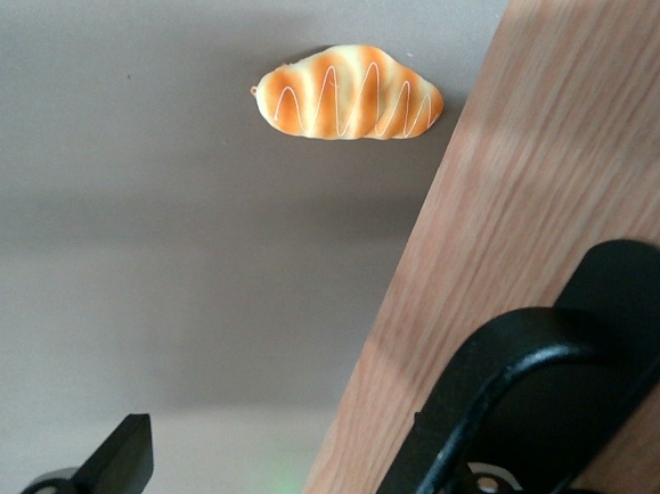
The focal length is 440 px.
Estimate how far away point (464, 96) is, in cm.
34.1
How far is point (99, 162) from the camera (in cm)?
30.8
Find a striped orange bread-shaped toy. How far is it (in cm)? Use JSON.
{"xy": [349, 90], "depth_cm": 28.4}
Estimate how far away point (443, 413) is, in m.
0.10
